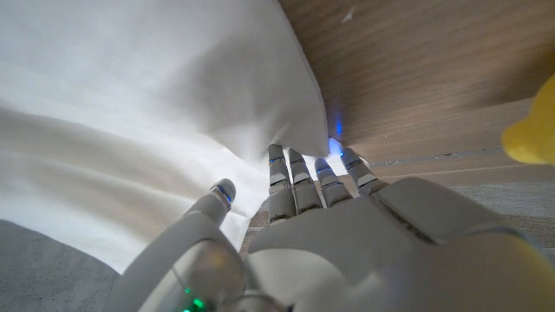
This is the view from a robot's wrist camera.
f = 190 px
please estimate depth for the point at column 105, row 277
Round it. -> about 77 cm
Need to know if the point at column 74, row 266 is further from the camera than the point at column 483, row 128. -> yes
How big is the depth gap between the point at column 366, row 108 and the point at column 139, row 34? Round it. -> about 5 cm
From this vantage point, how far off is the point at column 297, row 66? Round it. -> about 10 cm
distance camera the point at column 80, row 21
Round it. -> about 8 cm
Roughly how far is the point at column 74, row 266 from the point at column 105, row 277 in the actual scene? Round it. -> about 11 cm
